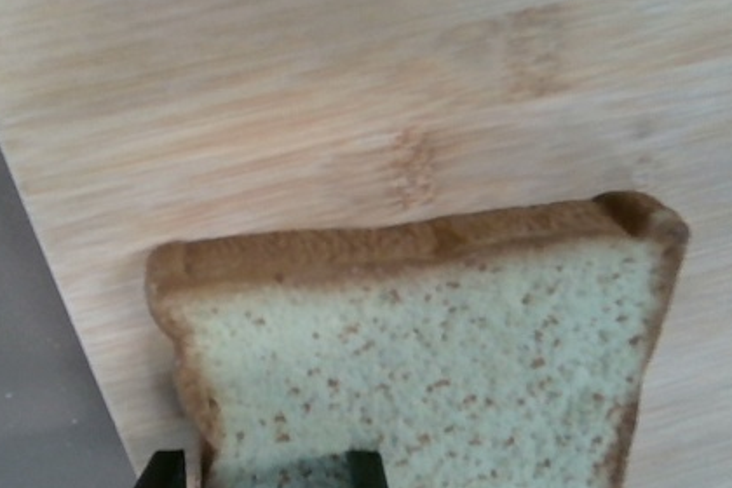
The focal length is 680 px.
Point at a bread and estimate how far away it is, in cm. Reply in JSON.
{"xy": [473, 347], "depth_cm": 14.9}
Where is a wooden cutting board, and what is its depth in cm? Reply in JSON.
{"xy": [384, 27], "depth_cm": 13.3}
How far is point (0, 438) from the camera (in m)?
0.174
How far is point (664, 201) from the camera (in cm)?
16.2
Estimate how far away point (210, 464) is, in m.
0.151
